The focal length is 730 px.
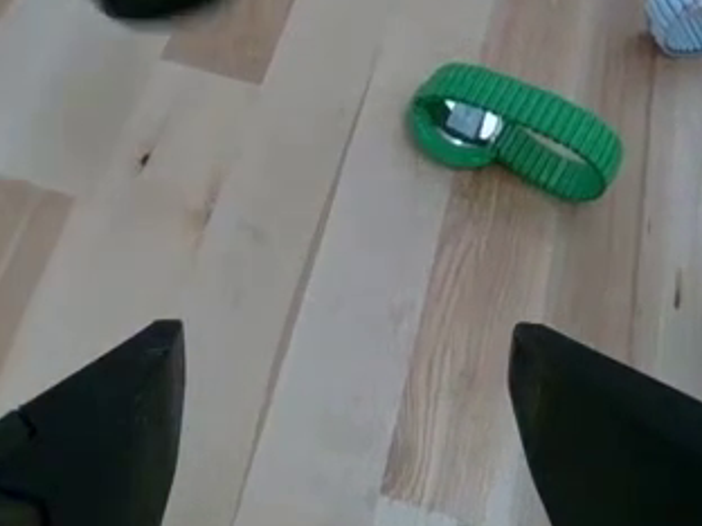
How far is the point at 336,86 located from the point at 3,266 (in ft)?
0.505

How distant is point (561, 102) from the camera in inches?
10.90

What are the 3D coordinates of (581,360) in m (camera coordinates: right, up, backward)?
(0.028, -0.012, -0.094)

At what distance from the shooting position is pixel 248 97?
304 millimetres

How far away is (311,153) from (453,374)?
0.103 metres

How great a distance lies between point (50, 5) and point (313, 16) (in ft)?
0.388

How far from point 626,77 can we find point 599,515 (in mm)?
287

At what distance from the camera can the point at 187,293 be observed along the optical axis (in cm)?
26.8

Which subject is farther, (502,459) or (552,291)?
(552,291)

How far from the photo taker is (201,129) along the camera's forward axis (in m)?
0.296

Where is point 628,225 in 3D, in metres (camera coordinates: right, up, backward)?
(0.110, 0.015, -0.304)

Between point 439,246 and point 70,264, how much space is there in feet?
0.463

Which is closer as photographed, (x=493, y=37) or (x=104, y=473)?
(x=104, y=473)

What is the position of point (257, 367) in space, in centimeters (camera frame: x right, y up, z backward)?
(-3.4, -3.7, -26.1)

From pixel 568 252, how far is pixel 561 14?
0.122m

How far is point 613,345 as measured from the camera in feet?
0.929

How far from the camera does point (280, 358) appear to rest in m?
0.264

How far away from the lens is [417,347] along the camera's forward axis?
272 mm

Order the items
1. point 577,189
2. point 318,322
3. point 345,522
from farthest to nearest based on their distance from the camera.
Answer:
1. point 577,189
2. point 318,322
3. point 345,522

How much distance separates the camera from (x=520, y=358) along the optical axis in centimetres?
10.6

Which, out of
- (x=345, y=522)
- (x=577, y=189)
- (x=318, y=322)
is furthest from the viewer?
(x=577, y=189)

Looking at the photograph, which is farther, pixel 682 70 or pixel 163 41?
pixel 682 70

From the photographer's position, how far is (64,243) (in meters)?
0.269
